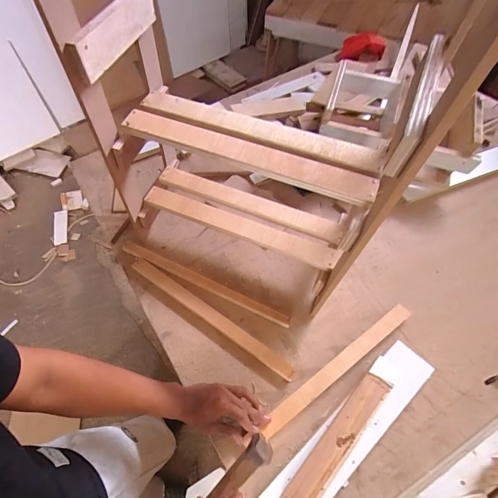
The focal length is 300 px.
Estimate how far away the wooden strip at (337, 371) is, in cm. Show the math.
Edges: (261, 432), (405, 309)
Actual span ≈ 37.0 cm
Span in the image = sqrt((405 - 261)^2 + (432 - 309)^2) = 189 px
Depth = focal length * actual span / span in the image = 300 * 37.0 / 189 = 58.7 cm
